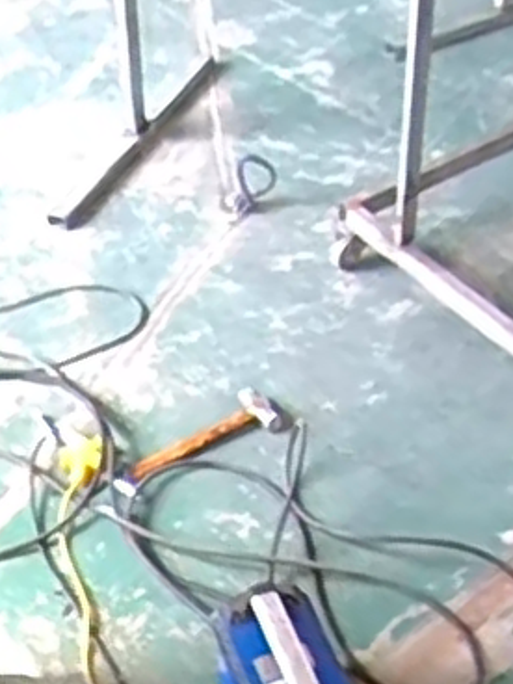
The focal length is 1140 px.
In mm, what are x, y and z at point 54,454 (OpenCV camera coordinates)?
(-402, 224, 2256)

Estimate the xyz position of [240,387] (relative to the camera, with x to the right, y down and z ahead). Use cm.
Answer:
(-3.4, 9.9, 244.5)

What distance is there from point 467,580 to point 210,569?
455 millimetres

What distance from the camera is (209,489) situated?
2155mm

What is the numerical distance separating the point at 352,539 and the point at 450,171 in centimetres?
121.0

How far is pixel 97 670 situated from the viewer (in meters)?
1.848

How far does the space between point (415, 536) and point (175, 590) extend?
435mm

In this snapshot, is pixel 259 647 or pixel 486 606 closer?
pixel 259 647

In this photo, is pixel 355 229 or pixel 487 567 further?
pixel 355 229

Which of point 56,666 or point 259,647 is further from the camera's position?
point 56,666

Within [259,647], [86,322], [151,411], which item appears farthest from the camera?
[86,322]

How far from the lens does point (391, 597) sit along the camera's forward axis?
6.242 feet

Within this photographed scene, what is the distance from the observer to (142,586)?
198.1cm

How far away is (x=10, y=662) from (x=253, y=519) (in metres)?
0.521

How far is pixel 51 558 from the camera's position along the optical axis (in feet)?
6.768

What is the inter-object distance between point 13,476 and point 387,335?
934 millimetres

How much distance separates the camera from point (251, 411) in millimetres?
2309

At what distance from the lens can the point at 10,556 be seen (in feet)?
6.791

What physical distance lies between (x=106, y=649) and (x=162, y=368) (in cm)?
71.8

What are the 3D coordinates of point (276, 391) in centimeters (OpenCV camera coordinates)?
(4.1, 10.6, 243.3)

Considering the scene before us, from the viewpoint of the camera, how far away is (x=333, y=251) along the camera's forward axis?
2.817 meters

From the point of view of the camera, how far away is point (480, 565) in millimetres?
1958

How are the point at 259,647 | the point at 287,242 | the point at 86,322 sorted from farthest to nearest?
the point at 287,242
the point at 86,322
the point at 259,647
